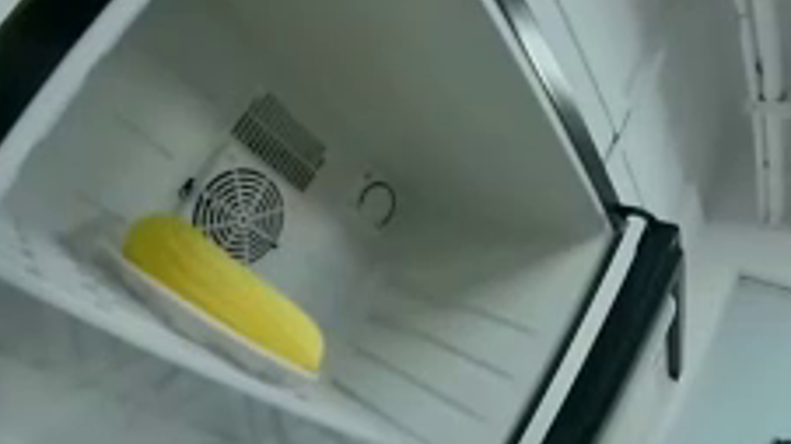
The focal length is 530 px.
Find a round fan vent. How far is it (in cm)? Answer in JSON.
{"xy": [243, 211], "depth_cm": 41.9}
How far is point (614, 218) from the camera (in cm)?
42.7
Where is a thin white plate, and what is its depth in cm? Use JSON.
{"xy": [204, 330], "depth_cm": 27.3}
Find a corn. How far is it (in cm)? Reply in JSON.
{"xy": [166, 246], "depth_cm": 30.8}
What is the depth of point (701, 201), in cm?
275.4
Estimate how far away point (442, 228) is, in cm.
52.5
